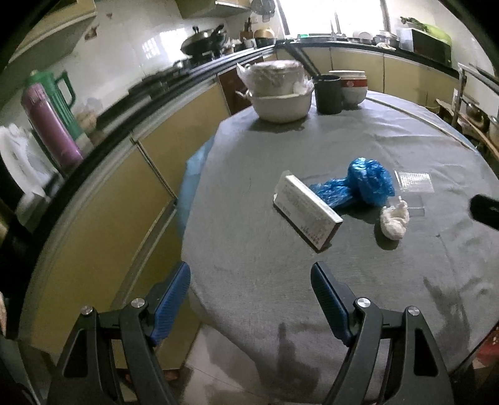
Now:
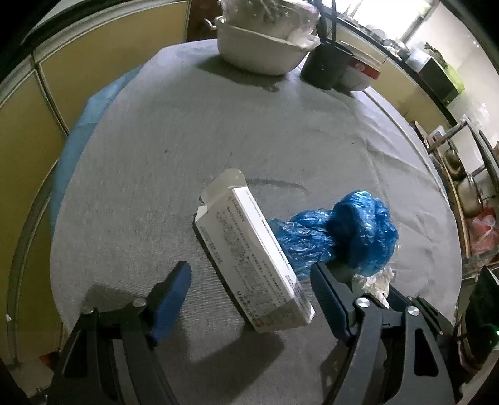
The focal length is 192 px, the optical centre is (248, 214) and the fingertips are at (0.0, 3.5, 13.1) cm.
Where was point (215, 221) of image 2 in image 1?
[282, 193]
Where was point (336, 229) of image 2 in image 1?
[347, 182]
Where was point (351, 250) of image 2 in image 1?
[360, 190]
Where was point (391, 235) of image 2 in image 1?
[380, 171]
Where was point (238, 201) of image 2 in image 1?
[290, 180]
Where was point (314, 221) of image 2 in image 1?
[334, 182]
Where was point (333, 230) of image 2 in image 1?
[346, 183]
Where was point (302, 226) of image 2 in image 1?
[328, 186]
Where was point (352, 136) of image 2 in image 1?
[362, 136]
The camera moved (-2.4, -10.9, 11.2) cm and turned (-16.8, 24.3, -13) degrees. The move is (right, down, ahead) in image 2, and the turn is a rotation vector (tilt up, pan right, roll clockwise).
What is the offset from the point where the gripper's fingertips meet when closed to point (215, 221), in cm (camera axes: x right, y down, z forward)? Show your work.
Match in image 1: (282, 193)
Lens distortion: small
Without the rotation = (282, 193) rotated by (16.8, -24.3, 13) degrees = (210, 131)
Parallax in y = 131 - 221 = -90 px
Pixels from centre = 131 - 214 = -83 px
Depth = (focal length × move down - pixels from centre × move ahead) / parallax = (192 × (-10.9) - (-83) × 11.2) / (-90) = (-2092.8 - (-929.6)) / (-90) = -1163.2 / (-90) = 12.9 cm
Right of the camera = (x - centre x) × depth / focal length = (215 - 248) × 12.9 / 192 = -2.2 cm
Down from the camera = (y - centre y) × depth / focal length = (221 - 214) × 12.9 / 192 = 0.5 cm
Offset = (right, down, depth) - fingertips = (-2.2, 0.5, 12.9) - (0.0, 3.5, 13.1) = (-2.2, -3.0, -0.2) cm
Between the fingers? no
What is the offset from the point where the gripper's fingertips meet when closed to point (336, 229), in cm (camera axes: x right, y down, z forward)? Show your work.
Match in image 1: (347, 182)
Lens distortion: large, but it mostly cancels out here
Without the rotation = (347, 182) rotated by (16.8, -24.3, 13) degrees = (272, 141)
Parallax in y = 141 - 229 = -88 px
Pixels from centre = 141 - 214 = -73 px
Depth = (focal length × move down - pixels from centre × move ahead) / parallax = (192 × (-10.9) - (-73) × 11.2) / (-88) = (-2092.8 - (-817.6)) / (-88) = -1275.2 / (-88) = 14.5 cm
Right of the camera ≈ 7.1 cm
Down from the camera ≈ 1.2 cm
Offset = (right, down, depth) - fingertips = (7.1, 1.2, 14.5) - (0.0, 3.5, 13.1) = (7.1, -2.3, 1.4) cm
Between the fingers? no
